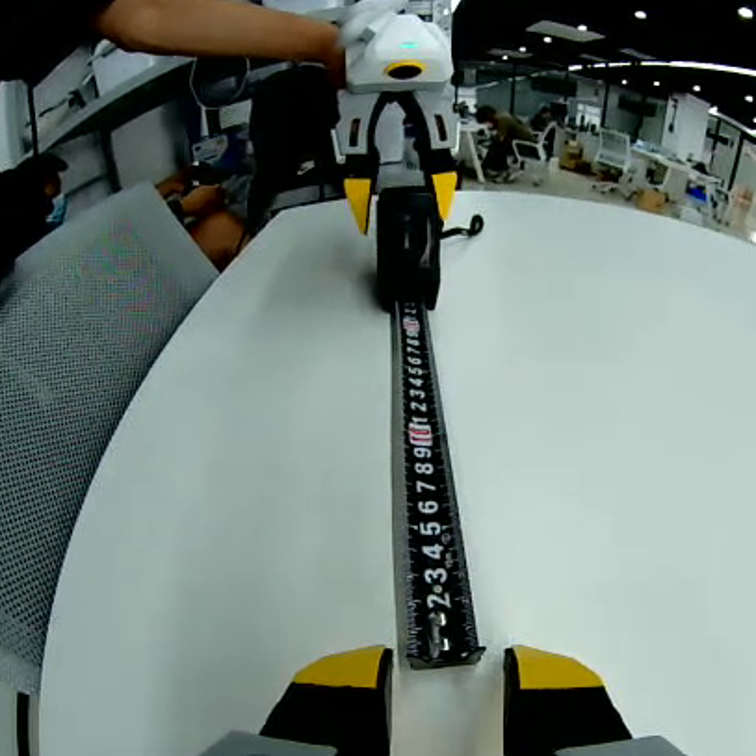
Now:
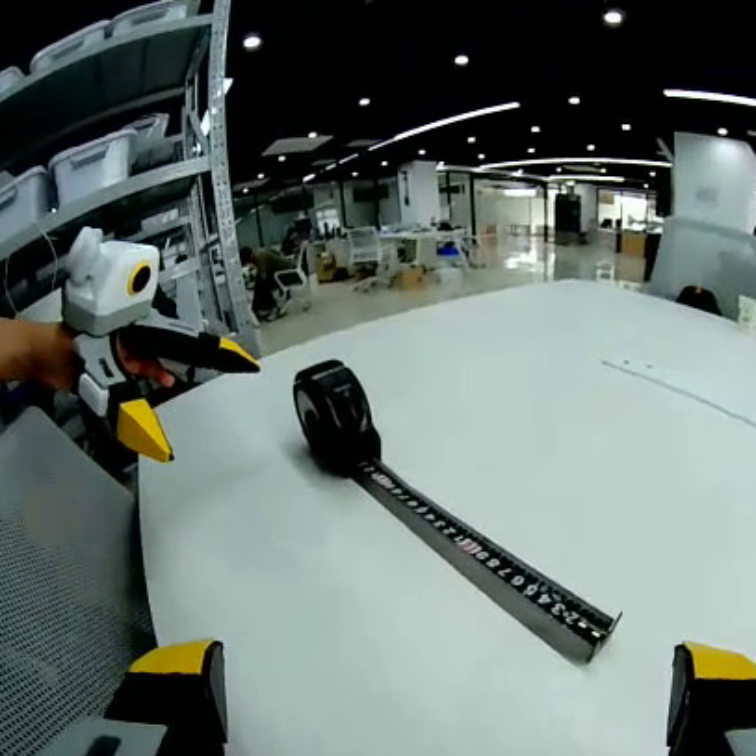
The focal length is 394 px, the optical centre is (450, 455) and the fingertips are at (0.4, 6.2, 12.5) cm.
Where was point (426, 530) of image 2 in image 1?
[399, 394]
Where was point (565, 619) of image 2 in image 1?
[431, 596]
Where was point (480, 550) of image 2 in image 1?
[426, 445]
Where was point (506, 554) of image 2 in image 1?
[447, 468]
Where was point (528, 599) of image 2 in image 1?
[416, 536]
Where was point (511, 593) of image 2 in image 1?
[405, 516]
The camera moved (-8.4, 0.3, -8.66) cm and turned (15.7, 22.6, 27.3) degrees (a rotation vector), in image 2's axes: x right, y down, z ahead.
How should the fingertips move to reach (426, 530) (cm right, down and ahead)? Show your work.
Same point in image 1: (399, 394)
Lens distortion: small
Without the rotation = (399, 394) rotated by (-15.7, -22.6, -27.3) degrees = (228, 575)
Parallax in x = 228 - 426 = -198 px
Pixels from centre = 228 - 450 = -222 px
Depth = (focal length · move right - pixels from centre · move ahead) / parallax = (394 · (-8.4) - (-222) · (-8.66)) / (-198) = (-3309.6 - 1922.52) / (-198) = -5232.12 / (-198) = 26.4 cm
Right of the camera = (x - centre x) · depth / focal length = (426 - 450) · 26.4 / 394 = -1.6 cm
Down from the camera = (y - centre y) · depth / focal length = (530 - 455) · 26.4 / 394 = 5.0 cm
Offset = (right, down, depth) - fingertips = (-1.6, 5.0, 26.4) - (0.4, 6.2, 12.5) = (-2.0, -1.2, 13.9) cm
Would closing now pinch that exact spot? no
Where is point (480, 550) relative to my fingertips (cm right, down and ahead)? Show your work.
Same point in image 1: (426, 445)
Lens distortion: small
Without the rotation = (426, 445) rotated by (-15.7, -22.6, -27.3) degrees = (284, 612)
Parallax in x = 284 - 480 = -196 px
Pixels from centre = 284 - 450 = -166 px
Depth = (focal length · move right - pixels from centre · move ahead) / parallax = (394 · (-8.4) - (-166) · (-8.66)) / (-196) = (-3309.6 - 1437.56) / (-196) = -4747.16 / (-196) = 24.2 cm
Right of the camera ≈ 1.9 cm
Down from the camera ≈ 6.0 cm
Offset = (right, down, depth) - fingertips = (1.9, 6.0, 24.2) - (0.4, 6.2, 12.5) = (1.5, -0.2, 11.7) cm
Would closing now pinch that exact spot? no
